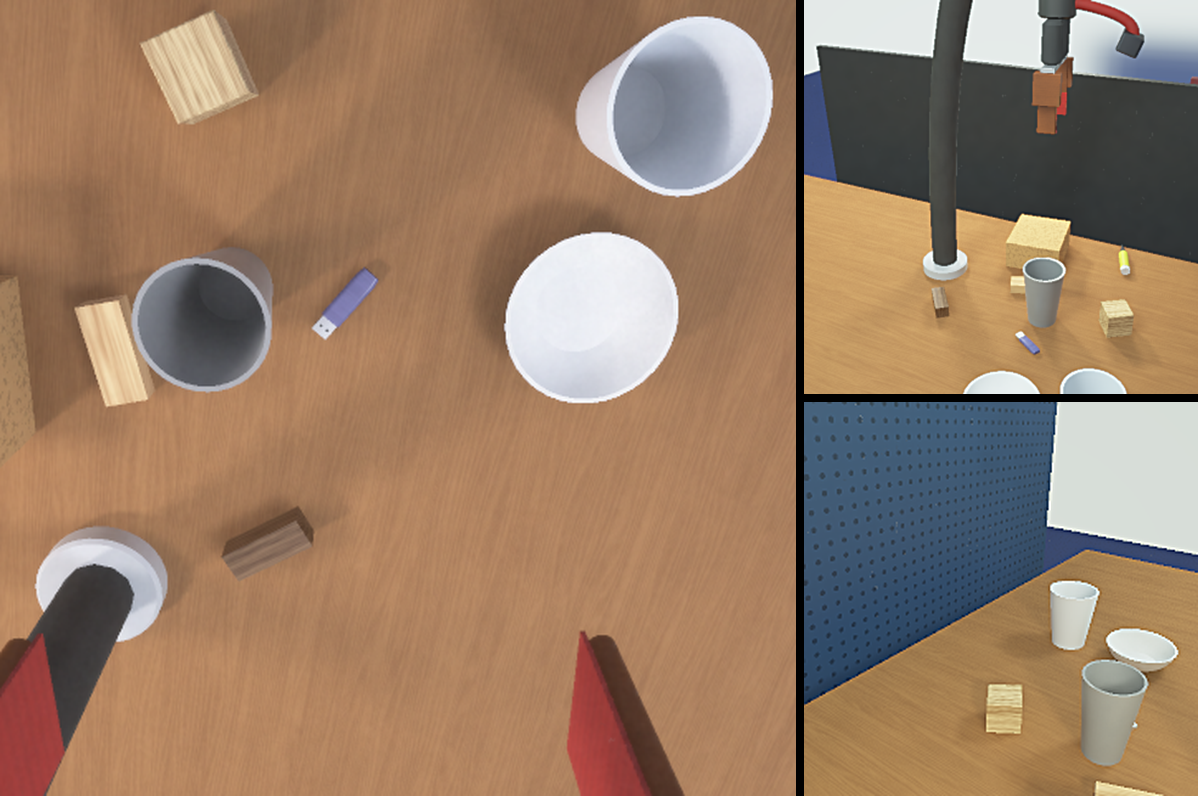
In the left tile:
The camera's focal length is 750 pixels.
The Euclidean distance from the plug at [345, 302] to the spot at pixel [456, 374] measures 93 millimetres.
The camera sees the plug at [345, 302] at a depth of 491 millimetres.
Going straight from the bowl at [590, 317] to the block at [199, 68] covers 287 millimetres.
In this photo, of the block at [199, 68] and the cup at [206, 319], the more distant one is the cup.
